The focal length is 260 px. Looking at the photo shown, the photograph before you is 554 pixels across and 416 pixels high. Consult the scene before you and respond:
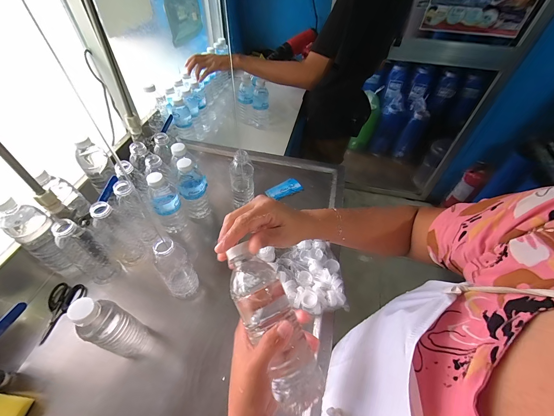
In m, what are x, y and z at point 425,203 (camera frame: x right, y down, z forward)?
(1.103, -0.032, 1.896)

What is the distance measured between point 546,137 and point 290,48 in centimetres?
143.2

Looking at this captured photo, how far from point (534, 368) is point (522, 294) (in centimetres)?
5.8

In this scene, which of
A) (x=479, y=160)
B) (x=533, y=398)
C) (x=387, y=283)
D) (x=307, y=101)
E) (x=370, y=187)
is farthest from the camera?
(x=370, y=187)

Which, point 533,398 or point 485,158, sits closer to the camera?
point 533,398

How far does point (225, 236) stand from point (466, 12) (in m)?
1.41

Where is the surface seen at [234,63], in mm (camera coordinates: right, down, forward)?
(-132, -453, 803)

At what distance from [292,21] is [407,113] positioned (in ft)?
3.99

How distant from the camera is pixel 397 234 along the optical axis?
403 millimetres

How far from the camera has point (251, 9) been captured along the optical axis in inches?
50.37

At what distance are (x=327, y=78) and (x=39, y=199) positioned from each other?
0.86m

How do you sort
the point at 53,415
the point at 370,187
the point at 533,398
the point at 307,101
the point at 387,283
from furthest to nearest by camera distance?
the point at 370,187 > the point at 387,283 > the point at 307,101 > the point at 53,415 > the point at 533,398

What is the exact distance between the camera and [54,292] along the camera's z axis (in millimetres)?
515

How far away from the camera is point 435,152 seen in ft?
5.91

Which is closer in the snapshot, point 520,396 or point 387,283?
point 520,396

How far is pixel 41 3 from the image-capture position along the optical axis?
1.820 ft

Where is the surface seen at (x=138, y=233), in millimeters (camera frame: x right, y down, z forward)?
(-315, 58, 582)

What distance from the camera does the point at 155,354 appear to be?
46.9 centimetres

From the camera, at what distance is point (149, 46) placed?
78.1 cm

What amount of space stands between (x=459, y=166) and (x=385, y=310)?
174.4 cm

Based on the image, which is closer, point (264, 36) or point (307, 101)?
point (307, 101)

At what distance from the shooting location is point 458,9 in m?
1.06

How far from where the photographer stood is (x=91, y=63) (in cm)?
63.4
